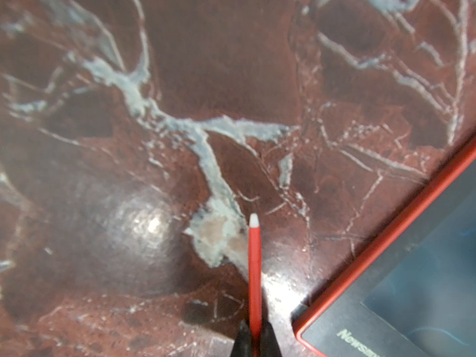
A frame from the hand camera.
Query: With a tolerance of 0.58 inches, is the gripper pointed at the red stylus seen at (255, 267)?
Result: No.
